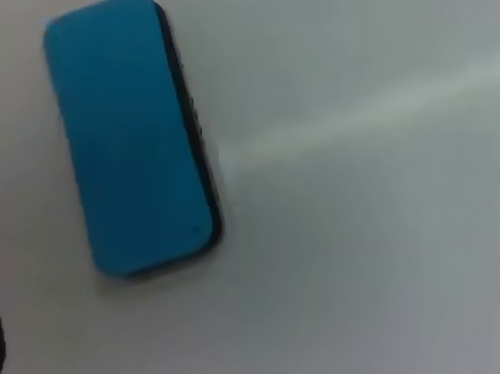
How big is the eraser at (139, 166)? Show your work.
Real size ≈ 12.5 cm
Edges: (99, 3), (164, 266)
Apparent size = √((164 − 99)² + (266 − 3)²) = 271 px
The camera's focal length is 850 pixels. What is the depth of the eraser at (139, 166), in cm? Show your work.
Distance from the camera = focal length × real size / apparent size = 850 × 12.5 / 271 = 39.2 cm
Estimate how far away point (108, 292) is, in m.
0.363
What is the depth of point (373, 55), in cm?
36.7
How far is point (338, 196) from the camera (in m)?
0.353
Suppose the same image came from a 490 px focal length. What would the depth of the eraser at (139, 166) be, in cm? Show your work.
Distance from the camera = focal length × real size / apparent size = 490 × 12.5 / 271 = 22.6 cm
